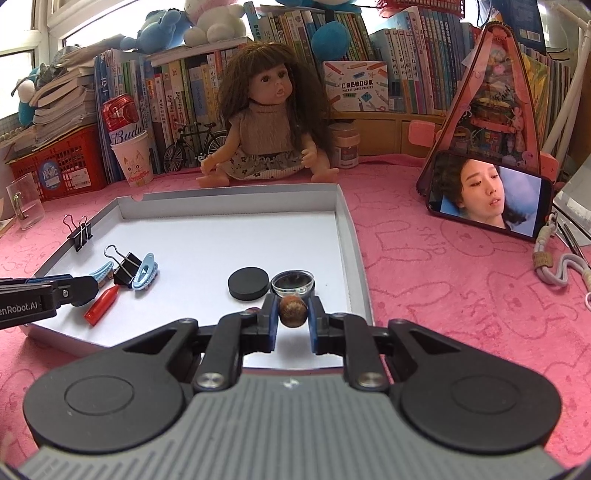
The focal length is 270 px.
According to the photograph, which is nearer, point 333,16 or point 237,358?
point 237,358

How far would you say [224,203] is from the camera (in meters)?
0.324

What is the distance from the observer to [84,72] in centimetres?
38.2

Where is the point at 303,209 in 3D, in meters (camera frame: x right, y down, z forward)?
(0.012, -0.031, 0.321)

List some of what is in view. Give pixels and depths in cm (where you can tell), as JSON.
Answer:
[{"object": "black binder clip", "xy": [125, 266], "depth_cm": 22.5}, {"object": "clear-topped little jar", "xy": [293, 282]}, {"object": "phone", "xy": [487, 194], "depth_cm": 26.5}, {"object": "small brown ball", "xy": [292, 312], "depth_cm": 12.4}, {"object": "red crayon", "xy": [101, 310], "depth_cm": 18.6}, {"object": "black disc", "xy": [248, 283], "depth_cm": 21.5}]

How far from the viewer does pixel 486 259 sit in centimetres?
22.4

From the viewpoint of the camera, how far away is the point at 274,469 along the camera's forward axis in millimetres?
32

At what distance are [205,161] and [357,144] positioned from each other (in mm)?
252

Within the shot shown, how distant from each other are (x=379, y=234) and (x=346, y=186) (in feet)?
0.445

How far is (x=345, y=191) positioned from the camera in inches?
14.74

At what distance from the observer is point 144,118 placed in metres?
0.486

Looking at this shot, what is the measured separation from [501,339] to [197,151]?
56.1 cm

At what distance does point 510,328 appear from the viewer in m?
0.152

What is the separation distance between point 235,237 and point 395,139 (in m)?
0.365

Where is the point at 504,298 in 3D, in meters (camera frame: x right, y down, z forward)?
(0.180, 0.053, 0.178)

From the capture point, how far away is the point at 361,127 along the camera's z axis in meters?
0.464

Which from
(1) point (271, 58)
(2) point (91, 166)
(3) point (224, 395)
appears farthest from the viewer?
(2) point (91, 166)

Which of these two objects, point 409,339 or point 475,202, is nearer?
point 409,339
